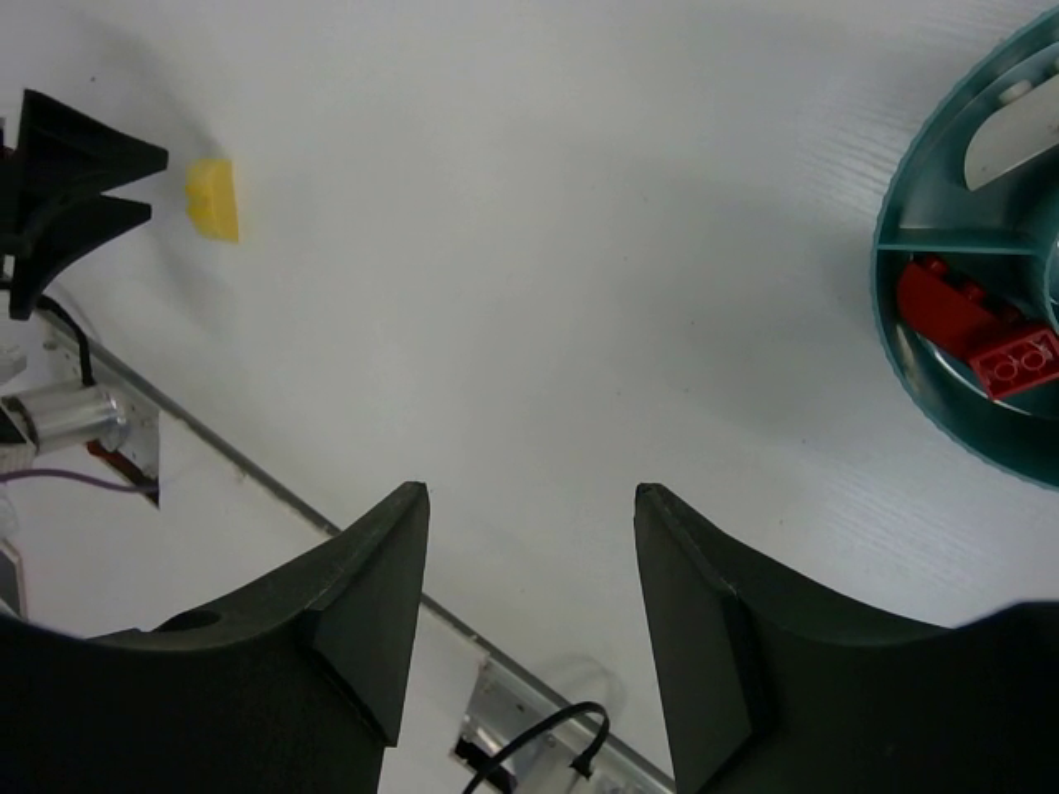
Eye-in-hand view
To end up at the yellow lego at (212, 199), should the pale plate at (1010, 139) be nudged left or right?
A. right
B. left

B

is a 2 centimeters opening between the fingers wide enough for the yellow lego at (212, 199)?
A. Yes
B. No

B

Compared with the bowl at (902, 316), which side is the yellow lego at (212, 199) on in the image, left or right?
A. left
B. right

A

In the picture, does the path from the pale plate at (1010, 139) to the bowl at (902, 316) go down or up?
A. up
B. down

B

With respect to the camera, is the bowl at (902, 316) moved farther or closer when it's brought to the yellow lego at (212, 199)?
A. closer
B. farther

B

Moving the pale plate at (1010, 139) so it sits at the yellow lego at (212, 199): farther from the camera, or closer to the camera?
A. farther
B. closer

A

